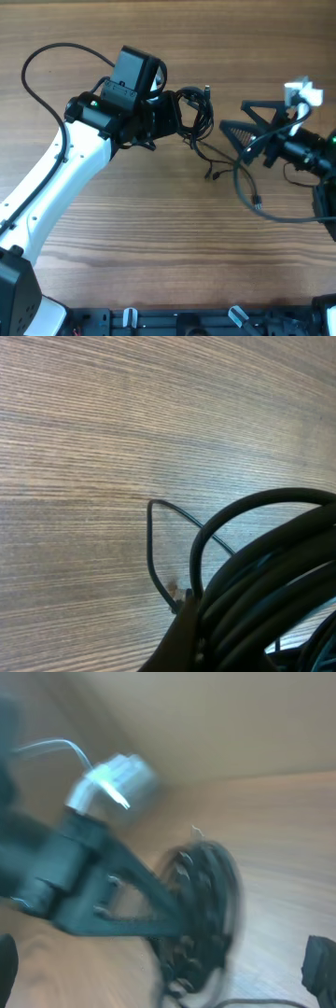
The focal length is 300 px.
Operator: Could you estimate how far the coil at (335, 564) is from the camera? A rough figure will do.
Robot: ~7 cm
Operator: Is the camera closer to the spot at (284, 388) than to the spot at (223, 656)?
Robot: no
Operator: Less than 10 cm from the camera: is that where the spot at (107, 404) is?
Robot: no
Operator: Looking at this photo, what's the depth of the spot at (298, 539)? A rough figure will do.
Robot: ~8 cm
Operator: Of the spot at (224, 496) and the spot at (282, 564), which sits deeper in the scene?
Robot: the spot at (224, 496)
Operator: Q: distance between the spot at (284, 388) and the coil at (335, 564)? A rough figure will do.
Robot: ~29 cm
